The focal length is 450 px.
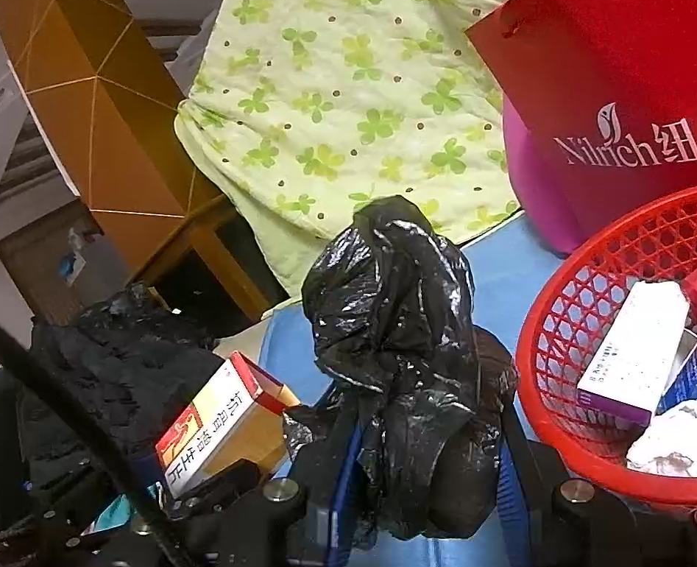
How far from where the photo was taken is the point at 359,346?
0.406 ft

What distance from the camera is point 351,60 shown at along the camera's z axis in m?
1.141

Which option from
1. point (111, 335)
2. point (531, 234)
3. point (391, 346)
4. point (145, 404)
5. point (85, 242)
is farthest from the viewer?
point (85, 242)

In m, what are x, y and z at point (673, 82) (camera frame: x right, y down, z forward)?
(0.214, -0.140, 0.225)

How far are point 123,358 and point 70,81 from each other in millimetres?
980

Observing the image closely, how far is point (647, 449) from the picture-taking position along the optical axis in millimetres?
179

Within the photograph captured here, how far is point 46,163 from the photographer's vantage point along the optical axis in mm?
3900

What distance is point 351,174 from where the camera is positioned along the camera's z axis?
1227 mm

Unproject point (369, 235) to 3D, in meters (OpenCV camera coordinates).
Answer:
(0.006, -0.014, 0.133)

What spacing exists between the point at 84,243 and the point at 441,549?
488.1cm

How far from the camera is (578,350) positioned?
27.9cm

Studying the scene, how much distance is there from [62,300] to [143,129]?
3510 mm

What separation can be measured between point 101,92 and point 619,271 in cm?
149.1

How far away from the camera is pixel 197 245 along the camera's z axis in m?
1.346

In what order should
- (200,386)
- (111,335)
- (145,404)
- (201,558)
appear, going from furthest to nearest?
(111,335), (200,386), (145,404), (201,558)

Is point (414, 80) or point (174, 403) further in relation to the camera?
point (414, 80)

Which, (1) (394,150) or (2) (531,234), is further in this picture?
(1) (394,150)

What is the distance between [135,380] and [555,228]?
2.898 feet

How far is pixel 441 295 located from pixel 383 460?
4.7 cm

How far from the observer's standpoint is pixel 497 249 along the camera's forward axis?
795mm

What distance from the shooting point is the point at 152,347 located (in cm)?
109.9

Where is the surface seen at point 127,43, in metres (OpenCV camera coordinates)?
(-0.849, -0.858, 1.350)

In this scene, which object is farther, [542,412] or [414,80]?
[414,80]
